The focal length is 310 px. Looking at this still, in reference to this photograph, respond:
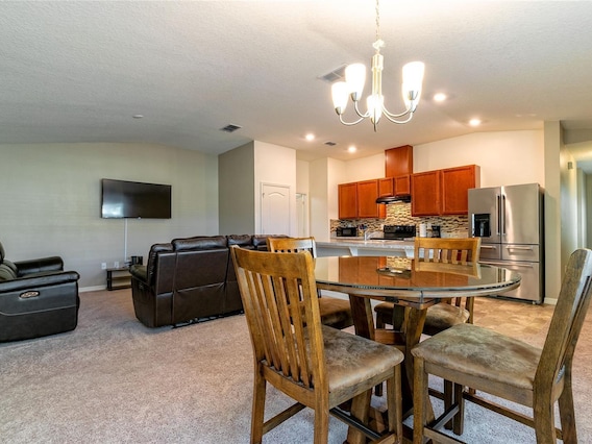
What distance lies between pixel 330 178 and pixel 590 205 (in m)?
6.27

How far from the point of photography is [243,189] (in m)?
6.08

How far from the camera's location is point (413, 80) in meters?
2.02

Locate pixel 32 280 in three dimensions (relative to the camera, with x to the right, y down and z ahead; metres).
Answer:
(-2.44, 0.54, 2.85)

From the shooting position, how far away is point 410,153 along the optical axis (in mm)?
5918

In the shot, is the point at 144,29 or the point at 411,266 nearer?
the point at 411,266

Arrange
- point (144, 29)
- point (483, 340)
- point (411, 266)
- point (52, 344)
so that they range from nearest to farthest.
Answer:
point (483, 340) → point (411, 266) → point (144, 29) → point (52, 344)

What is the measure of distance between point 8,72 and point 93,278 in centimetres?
375

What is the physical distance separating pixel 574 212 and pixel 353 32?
19.3 feet

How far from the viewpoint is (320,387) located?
1.05 meters

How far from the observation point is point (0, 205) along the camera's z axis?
4786mm

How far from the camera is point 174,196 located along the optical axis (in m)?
6.43

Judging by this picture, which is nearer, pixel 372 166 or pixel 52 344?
pixel 52 344

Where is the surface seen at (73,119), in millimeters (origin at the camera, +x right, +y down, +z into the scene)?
(-2937, -1357, 4058)

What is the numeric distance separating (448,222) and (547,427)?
16.4ft

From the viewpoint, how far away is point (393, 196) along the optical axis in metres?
5.98

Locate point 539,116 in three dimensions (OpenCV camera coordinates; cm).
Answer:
(315, -137, 392)

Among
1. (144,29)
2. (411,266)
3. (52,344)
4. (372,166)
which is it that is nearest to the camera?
(411,266)

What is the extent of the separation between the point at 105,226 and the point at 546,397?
635 cm

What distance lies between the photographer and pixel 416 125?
468cm

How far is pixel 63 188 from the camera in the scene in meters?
5.26

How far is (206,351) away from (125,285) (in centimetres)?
375
